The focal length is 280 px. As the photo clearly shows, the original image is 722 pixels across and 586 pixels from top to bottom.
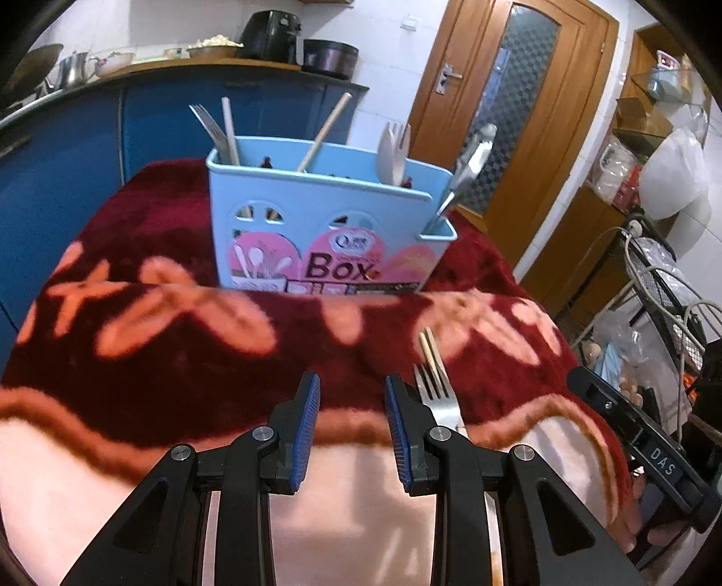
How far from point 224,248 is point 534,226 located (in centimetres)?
154.3

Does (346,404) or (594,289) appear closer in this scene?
(346,404)

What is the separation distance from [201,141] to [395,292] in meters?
0.672

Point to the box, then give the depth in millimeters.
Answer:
(325, 235), 180 millimeters

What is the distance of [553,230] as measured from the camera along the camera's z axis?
3.820 feet

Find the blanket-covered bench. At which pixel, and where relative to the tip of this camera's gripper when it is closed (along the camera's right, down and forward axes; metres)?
(181,361), offset (-0.108, -0.002, 0.017)

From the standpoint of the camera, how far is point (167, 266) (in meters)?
0.219

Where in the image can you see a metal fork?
[436, 401]

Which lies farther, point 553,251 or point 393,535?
point 553,251

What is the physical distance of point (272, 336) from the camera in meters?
0.180

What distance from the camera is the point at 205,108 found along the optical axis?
487mm

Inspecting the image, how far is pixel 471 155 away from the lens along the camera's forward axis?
0.200 meters

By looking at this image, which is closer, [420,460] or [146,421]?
[420,460]

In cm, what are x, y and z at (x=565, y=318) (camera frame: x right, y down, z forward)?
(48.6, 2.4, 50.9)

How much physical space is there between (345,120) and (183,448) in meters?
1.518

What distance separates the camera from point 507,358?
223 millimetres

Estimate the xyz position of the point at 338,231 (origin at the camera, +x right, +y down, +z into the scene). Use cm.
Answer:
(-1.1, -5.1, 17.9)

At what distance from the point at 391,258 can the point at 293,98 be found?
92.3 centimetres

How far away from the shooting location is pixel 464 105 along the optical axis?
1.020 m

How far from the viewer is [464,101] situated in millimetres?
1006
